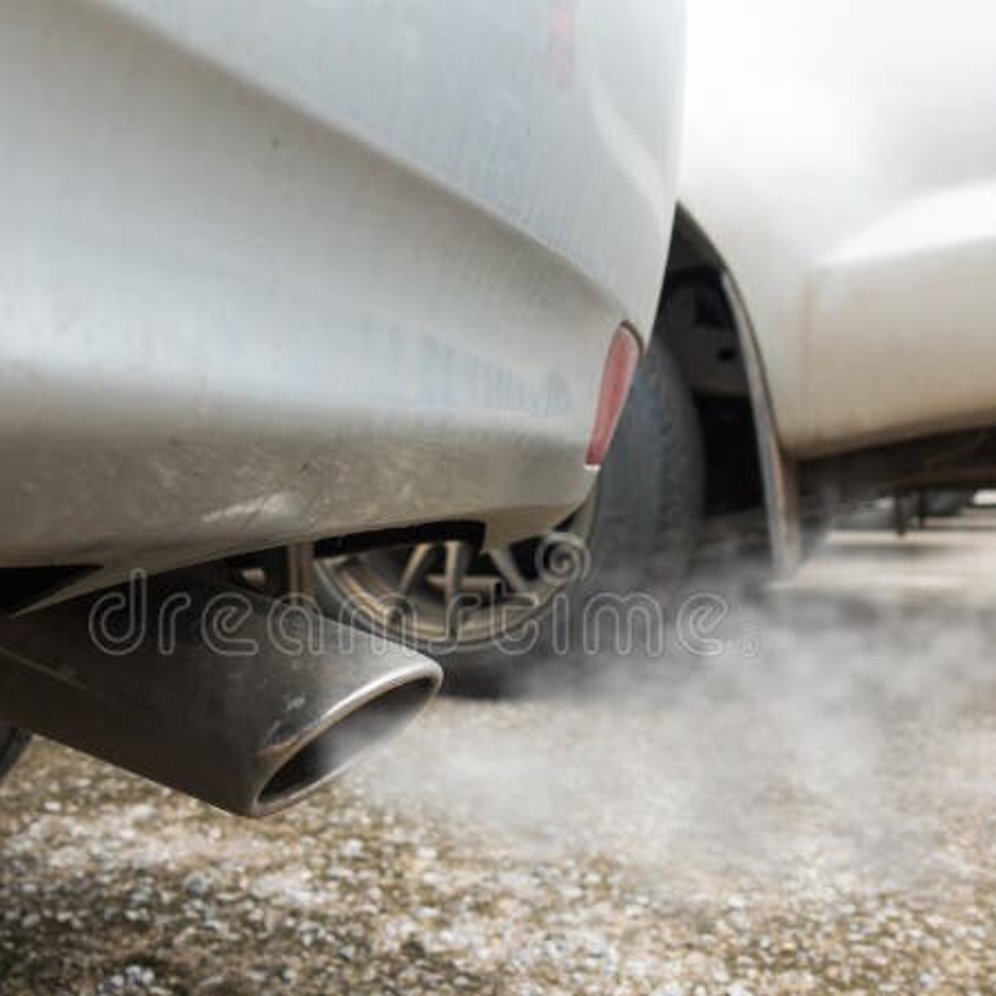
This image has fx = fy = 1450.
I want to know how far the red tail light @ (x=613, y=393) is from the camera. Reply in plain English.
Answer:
Roughly 93.3 cm from the viewpoint.
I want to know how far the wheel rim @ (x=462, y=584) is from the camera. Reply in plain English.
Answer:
Roughly 172.9 cm from the viewpoint.
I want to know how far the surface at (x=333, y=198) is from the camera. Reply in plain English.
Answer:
Roughly 63.8 cm from the viewpoint.
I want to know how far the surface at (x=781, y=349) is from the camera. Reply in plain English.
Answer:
Roughly 151.5 cm from the viewpoint.
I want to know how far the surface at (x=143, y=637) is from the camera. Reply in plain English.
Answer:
Roughly 78.0 cm from the viewpoint.
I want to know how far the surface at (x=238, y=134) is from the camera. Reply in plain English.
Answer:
Roughly 59.9 cm from the viewpoint.
